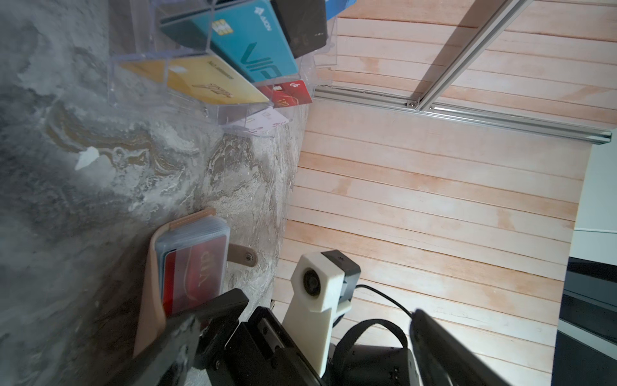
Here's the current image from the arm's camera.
(1) Does the point at x=154, y=162 sit beyond the 9 centimetres mark from the camera?
Solution: yes
(2) Does the point at x=202, y=70 appear closer to the camera than the point at x=520, y=358 in this picture?
Solution: yes
(3) What is the distance between the camera and the point at x=264, y=99?
Solution: Close to 17.6 centimetres.
(4) Looking at this photo, what's the depth of the point at x=315, y=126?
Solution: Looks like 80.2 centimetres.
(5) Depth estimate for the point at x=150, y=287, please.
Solution: 13.6 centimetres.
(6) Tell me how far into the scene the point at x=412, y=335 sits, measured from the camera.
Solution: I'd estimate 9.1 centimetres.
